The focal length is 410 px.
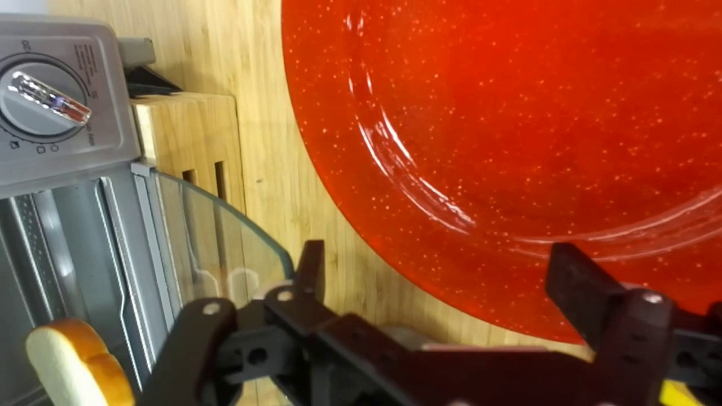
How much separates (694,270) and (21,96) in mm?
294

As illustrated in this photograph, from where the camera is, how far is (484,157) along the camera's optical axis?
20.4cm

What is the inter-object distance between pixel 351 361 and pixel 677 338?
0.299 ft

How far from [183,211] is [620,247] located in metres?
0.237

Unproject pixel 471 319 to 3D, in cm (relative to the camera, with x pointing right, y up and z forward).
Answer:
(6.4, -6.6, 23.9)

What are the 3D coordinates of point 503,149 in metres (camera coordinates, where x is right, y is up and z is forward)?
(0.068, 0.027, 0.197)

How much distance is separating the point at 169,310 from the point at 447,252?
7.58 inches

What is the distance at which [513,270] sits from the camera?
0.648 feet

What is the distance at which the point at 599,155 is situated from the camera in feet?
0.575

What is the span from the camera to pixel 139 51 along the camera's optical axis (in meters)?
0.251

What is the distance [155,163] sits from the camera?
0.251 meters

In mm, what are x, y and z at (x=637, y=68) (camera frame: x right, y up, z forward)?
(107, 53, 160)

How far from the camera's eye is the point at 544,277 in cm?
19.0

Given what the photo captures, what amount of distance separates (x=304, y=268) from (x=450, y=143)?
0.115 m

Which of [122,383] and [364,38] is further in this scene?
[122,383]

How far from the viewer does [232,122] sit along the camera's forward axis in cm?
29.4

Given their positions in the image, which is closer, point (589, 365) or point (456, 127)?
point (589, 365)

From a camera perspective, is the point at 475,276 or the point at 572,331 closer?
the point at 572,331

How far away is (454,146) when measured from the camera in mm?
211

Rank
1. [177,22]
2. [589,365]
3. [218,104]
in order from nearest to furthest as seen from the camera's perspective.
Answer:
[589,365], [218,104], [177,22]

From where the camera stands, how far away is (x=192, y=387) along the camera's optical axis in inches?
3.19

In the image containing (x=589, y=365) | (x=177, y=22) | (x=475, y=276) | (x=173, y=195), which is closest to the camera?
(x=589, y=365)

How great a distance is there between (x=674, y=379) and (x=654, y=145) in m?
0.091
